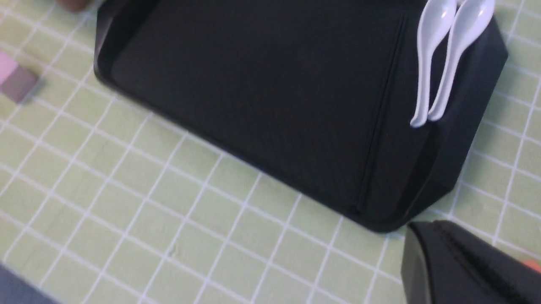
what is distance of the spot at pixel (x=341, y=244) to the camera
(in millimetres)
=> ~387mm
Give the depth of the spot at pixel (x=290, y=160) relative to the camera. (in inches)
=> ~16.4in
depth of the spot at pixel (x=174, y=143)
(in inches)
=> ~16.9in
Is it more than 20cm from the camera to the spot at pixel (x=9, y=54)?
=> yes
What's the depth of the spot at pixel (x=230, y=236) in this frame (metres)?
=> ~0.393m
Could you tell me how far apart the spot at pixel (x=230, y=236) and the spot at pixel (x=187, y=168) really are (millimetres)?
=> ~90mm
